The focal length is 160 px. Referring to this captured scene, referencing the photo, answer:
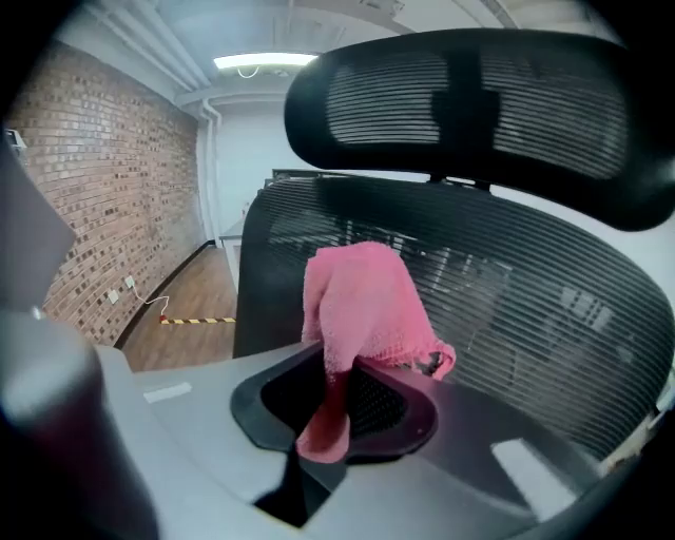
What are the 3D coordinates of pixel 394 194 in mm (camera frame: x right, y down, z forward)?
(54, -72, 145)

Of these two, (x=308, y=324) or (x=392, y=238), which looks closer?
(x=308, y=324)

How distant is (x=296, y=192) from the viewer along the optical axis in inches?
7.49

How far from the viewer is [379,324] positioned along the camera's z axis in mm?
94

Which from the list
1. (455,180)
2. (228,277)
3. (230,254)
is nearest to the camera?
(455,180)

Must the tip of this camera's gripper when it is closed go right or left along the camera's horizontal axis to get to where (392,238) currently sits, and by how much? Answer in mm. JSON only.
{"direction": "right", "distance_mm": 56}

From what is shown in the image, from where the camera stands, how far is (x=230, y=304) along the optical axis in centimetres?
128.6

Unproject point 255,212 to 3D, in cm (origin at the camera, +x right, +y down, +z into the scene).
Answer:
(-12.6, -8.2, 21.3)

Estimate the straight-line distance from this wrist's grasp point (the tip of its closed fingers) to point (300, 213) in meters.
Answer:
0.148

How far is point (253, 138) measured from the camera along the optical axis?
190.9cm

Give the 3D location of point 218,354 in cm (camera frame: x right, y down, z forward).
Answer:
(-82.5, 59.4, 84.5)

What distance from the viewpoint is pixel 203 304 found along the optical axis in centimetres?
122.6

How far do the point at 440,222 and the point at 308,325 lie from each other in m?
0.140

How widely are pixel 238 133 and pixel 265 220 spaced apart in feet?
9.740

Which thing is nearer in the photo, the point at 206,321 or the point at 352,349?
the point at 352,349

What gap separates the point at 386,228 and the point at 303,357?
0.417 feet

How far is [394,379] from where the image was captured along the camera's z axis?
0.065m

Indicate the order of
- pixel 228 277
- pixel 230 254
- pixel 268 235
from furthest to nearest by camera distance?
pixel 228 277 > pixel 230 254 > pixel 268 235

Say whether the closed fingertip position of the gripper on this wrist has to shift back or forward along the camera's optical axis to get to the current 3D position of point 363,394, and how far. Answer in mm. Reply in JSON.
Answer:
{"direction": "back", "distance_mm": 31}

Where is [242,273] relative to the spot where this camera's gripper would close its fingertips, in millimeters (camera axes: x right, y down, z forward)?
(-138, -44, 107)

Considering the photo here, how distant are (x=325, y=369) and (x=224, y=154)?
3.153 metres

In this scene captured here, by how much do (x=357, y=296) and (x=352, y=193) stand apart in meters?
0.119

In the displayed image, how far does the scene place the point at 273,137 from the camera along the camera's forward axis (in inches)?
78.57

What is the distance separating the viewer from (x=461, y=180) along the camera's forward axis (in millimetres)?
135

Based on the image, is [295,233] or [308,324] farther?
[295,233]

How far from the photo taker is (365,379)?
0.075 meters

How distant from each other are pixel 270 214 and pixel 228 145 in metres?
2.968
